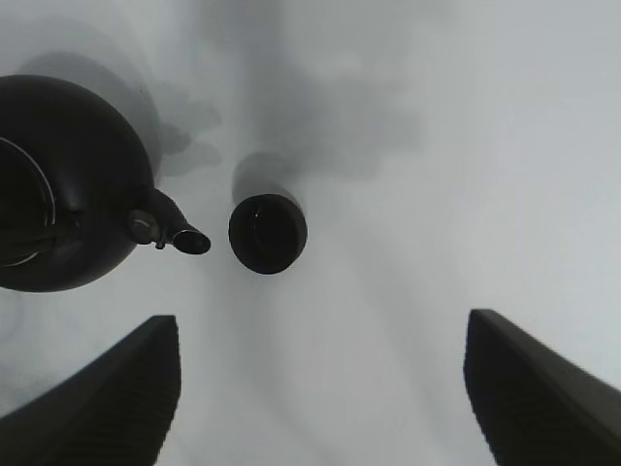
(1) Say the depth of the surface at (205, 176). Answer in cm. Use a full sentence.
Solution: Seen from the camera, the surface at (205, 176) lies at a depth of 33.5 cm.
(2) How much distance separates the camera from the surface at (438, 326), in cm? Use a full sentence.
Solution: The depth of the surface at (438, 326) is 10.5 cm.
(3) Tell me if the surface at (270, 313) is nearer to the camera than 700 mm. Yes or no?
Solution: yes
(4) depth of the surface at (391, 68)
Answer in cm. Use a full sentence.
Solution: The estimated depth of the surface at (391, 68) from the camera is 28.2 cm.
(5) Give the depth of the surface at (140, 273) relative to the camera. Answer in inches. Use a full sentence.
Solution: From where the picture was taken, the surface at (140, 273) is about 14.5 in away.
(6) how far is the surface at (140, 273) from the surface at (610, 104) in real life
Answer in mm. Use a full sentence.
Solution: The distance separating the surface at (610, 104) and the surface at (140, 273) is roughly 321 mm.
